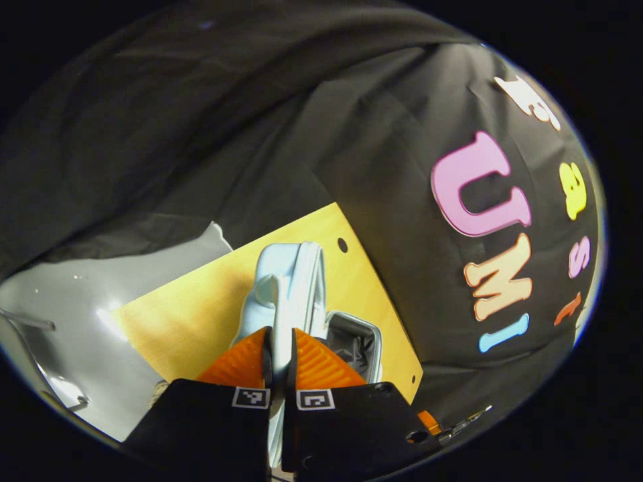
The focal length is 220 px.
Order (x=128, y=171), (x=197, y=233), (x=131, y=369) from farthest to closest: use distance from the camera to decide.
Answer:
(x=197, y=233) → (x=131, y=369) → (x=128, y=171)

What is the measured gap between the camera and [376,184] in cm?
66.1

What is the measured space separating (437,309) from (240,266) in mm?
744

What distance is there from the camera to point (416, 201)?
619 mm

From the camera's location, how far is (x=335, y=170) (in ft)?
2.313

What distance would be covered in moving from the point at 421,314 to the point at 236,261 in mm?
750

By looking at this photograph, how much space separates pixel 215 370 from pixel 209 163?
75.0cm

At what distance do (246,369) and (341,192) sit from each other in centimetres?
72.2

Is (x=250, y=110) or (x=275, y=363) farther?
(x=250, y=110)

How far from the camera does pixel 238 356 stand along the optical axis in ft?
0.295

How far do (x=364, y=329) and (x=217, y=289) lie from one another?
0.365m

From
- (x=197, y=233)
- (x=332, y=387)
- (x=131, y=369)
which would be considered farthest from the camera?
(x=197, y=233)

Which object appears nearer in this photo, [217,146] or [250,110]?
[250,110]

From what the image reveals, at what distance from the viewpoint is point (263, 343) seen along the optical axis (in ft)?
0.350

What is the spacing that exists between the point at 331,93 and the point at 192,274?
2.303 feet

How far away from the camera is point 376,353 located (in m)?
0.463

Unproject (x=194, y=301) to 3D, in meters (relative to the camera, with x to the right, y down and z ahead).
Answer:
(-0.183, 0.103, 0.263)

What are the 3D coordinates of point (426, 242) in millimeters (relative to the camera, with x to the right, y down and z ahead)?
(350, 2, 653)

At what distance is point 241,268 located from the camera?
0.358 m

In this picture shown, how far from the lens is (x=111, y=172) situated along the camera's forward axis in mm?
308

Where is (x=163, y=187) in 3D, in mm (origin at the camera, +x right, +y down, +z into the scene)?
(-524, -213, 560)

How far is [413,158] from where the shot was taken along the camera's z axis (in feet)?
1.858
